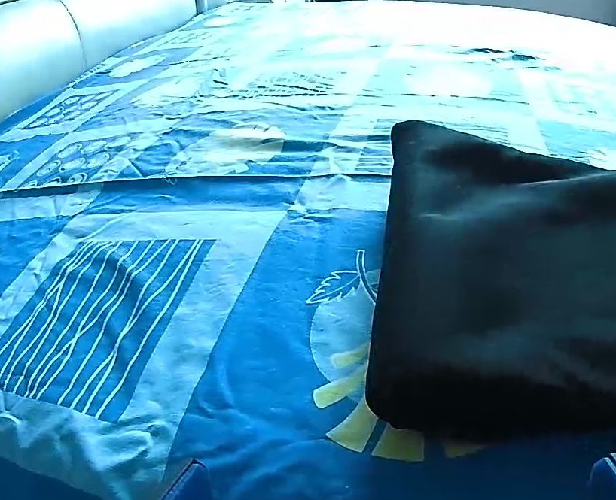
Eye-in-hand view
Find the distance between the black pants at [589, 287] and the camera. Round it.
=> 20 cm.
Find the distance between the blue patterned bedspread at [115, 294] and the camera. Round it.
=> 31 cm.
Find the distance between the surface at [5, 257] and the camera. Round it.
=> 39 cm.
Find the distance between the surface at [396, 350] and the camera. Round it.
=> 18 cm.
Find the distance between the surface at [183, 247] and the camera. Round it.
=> 35 cm.
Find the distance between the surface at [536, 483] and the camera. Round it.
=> 16 cm.
